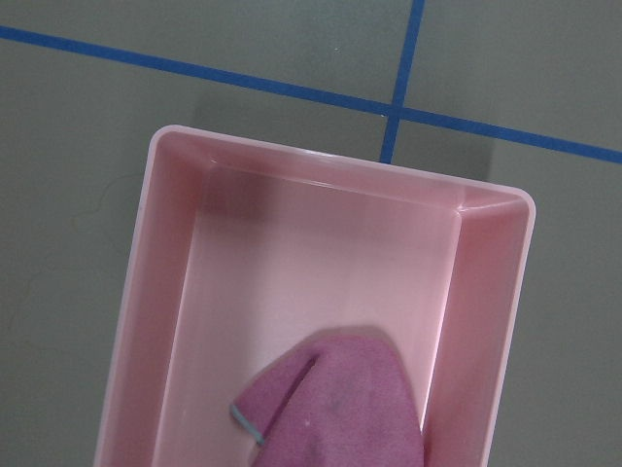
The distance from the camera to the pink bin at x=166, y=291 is 34.1 cm.
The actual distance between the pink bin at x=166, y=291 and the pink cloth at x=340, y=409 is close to 16.5 cm.
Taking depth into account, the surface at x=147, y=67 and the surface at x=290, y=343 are 26.2 cm apart.
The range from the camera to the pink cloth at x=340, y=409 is 35.9 cm.
